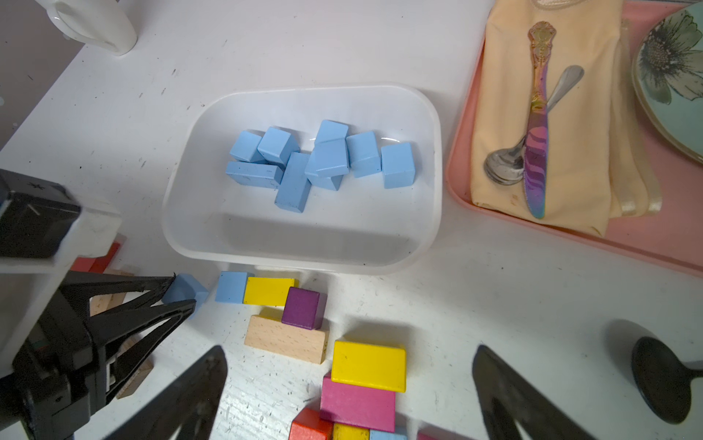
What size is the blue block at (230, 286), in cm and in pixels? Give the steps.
Actual span ≈ 3.0 cm
Opposite edges: (217, 284), (245, 290)
Span in pixels = √((245 − 217)² + (290 − 284)²) = 29 px
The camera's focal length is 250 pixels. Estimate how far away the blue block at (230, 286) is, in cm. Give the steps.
Depth = focal length × actual span ÷ span in pixels = 250 × 3.0 ÷ 29 = 25.9 cm
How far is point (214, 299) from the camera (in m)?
0.26
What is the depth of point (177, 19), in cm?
42.4
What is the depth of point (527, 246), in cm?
22.6
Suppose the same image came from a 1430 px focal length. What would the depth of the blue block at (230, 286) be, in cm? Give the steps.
Depth = focal length × actual span ÷ span in pixels = 1430 × 3.0 ÷ 29 = 147.9 cm
